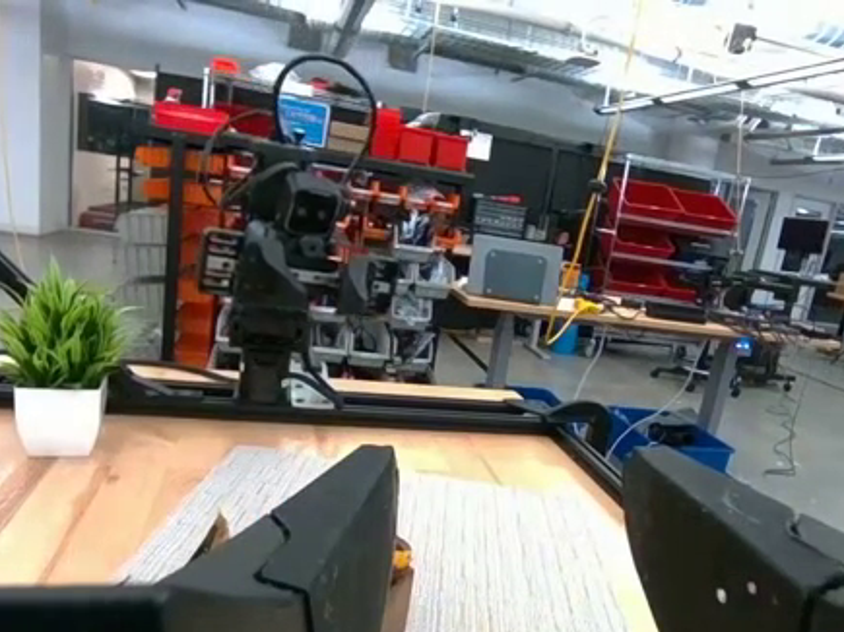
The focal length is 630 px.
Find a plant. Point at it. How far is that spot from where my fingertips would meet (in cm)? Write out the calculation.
Where the fingertips would meet: pixel (511, 459), depth ≈ 10.9 cm
Plant: pixel (64, 340), depth ≈ 54.1 cm
Forward = object depth − fingertip depth = 54.1 − 10.9 = 43.2 cm
Right of the fingertips ≈ -34.4 cm
Down from the fingertips ≈ -2.9 cm
Straight-line distance = √(forward² + right² + down²) = √(43.2² + (-34.4)² + (-2.9)²) = 55.3 cm
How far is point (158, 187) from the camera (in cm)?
268.6
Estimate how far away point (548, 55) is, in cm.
487.4
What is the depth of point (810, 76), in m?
4.71
